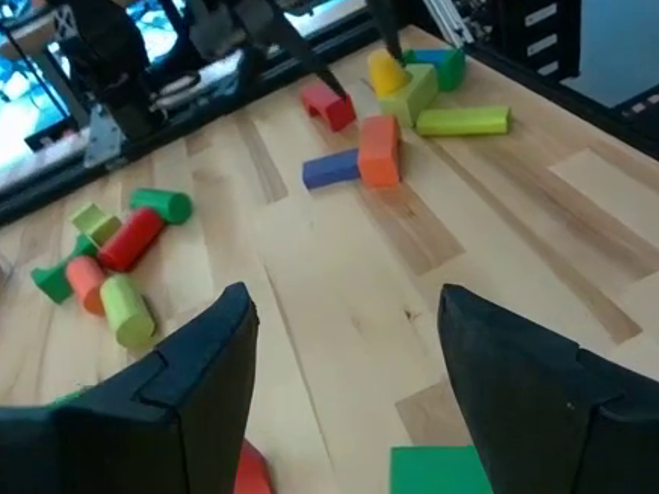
Q: Jaw opening for the orange block near 380,126? Give it in cm. Just the number.
A: 3.2
Q: From this vantage point, how far off is the green block near 168,201? Give it in cm. Just the number.
A: 45.7
Q: distance camera the orange-red block near 83,274
Give it in cm. Just the number.
A: 42.0
